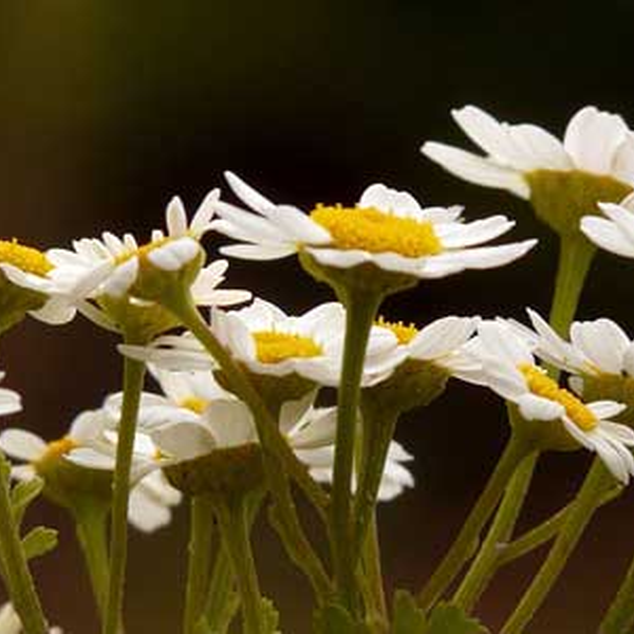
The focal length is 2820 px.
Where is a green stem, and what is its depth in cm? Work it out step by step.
Position in the image: (347, 442)
Edges: (343, 603), (356, 294)
Span in pixels = √((356 - 343)² + (603 - 294)²) = 309 px
Physical span ≈ 2.0 cm
Distance from the camera = focal length · physical span / span in pixels = 2820 · 2.0 / 309 = 18.3 cm
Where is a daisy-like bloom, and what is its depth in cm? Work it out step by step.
Position in the image: (366, 235)
Edges: (218, 222), (531, 248)
Span in pixels = √((531 - 218)² + (248 - 222)²) = 314 px
Physical span ≈ 2.0 cm
Distance from the camera = focal length · physical span / span in pixels = 2820 · 2.0 / 314 = 18.0 cm
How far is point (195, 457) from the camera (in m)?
0.186
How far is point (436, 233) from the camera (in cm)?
18.7
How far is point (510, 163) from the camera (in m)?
0.200
